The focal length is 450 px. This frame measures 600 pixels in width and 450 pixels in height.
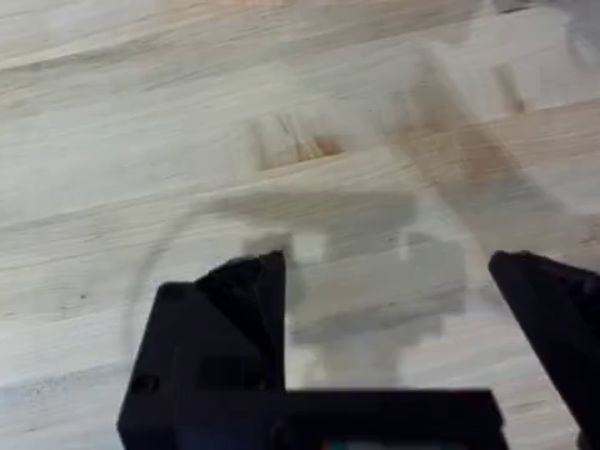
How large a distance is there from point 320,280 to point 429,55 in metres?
0.219

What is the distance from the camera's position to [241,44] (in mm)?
403

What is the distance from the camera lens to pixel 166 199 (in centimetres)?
39.9

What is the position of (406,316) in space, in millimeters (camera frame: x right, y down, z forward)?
(93, 80, 400)

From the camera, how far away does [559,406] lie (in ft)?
1.314

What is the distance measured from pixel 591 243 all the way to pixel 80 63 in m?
0.476

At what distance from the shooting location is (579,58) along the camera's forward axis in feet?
1.332

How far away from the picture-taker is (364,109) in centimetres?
40.3

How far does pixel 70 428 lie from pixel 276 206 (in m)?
0.268

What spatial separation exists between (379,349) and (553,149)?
0.755 feet

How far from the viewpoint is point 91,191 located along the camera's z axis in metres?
0.399

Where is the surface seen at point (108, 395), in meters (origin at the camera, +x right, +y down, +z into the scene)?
(-0.170, 0.151, 0.396)

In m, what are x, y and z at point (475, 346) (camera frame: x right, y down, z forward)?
(0.153, 0.106, 0.401)

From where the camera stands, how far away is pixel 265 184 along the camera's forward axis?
0.401 metres

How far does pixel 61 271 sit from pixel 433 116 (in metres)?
0.355

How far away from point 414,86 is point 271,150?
0.137m

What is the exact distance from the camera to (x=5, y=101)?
399mm

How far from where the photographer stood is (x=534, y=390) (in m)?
0.401
